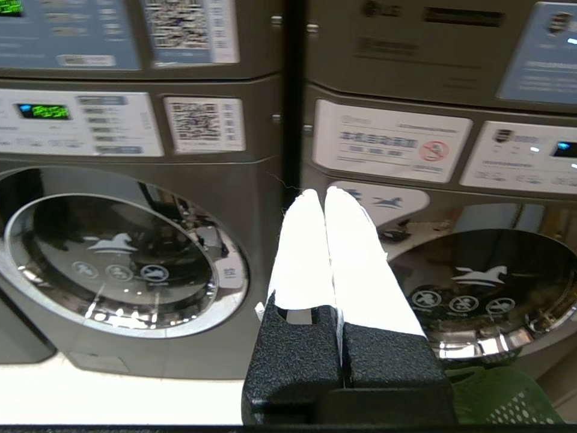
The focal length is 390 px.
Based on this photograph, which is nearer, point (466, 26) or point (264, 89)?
point (466, 26)

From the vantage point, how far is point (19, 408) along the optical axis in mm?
1157

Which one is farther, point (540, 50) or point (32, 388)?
point (32, 388)

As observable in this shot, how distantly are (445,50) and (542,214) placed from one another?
12.63 inches

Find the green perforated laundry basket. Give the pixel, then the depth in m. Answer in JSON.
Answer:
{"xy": [505, 402], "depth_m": 0.943}

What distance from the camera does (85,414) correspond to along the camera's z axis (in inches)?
45.17

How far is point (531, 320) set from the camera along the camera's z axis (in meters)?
0.82

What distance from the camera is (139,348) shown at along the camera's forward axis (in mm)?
1059

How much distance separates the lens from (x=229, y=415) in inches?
45.22

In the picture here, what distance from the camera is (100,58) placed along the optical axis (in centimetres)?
47.4

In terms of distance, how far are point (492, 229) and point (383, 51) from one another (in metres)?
0.36

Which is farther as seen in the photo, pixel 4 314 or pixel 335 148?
pixel 4 314

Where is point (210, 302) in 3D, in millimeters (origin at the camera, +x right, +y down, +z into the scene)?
(-175, 192, 880)

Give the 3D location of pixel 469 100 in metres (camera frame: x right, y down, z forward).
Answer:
(0.214, -0.137, 0.460)

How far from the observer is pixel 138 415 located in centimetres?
114.7

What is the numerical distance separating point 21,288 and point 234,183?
60.5cm

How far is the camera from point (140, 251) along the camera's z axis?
2.541 ft

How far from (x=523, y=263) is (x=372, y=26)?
1.696 feet
